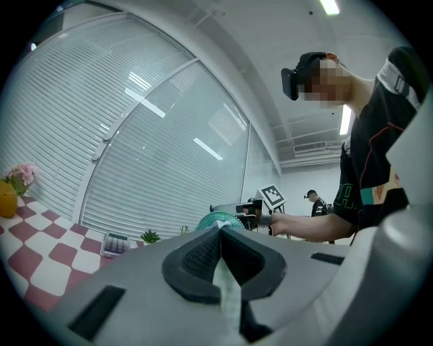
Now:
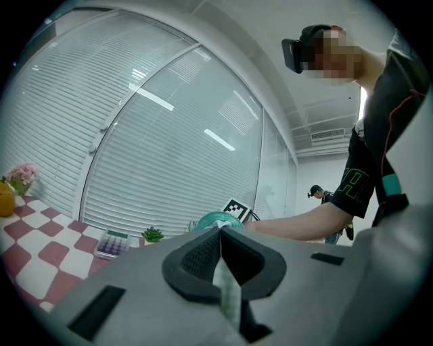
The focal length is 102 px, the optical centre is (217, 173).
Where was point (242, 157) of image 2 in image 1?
[228, 167]
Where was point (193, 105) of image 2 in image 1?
[187, 119]
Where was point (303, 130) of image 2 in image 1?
[287, 143]
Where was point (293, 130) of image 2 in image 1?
[277, 142]
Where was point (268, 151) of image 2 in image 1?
[253, 162]
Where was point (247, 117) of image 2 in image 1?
[235, 130]
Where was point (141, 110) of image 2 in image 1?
[140, 120]
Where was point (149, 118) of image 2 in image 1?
[147, 129]
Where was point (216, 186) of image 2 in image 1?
[204, 193]
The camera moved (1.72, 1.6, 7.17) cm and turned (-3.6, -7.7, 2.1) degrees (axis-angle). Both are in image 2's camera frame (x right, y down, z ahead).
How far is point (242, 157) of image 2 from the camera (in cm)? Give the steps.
Match in image 1: (228, 167)
Lens distortion: small
Without the rotation = (228, 167) rotated by (3.6, 7.7, -2.1) degrees = (242, 160)
Shift in y = 160 - 157 = 3 px, too small to triangulate
Depth by eye ≈ 80.0 cm
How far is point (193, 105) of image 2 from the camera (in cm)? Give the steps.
Match in image 1: (187, 119)
Lens distortion: too large to triangulate
Depth by eye ≈ 54.4 cm
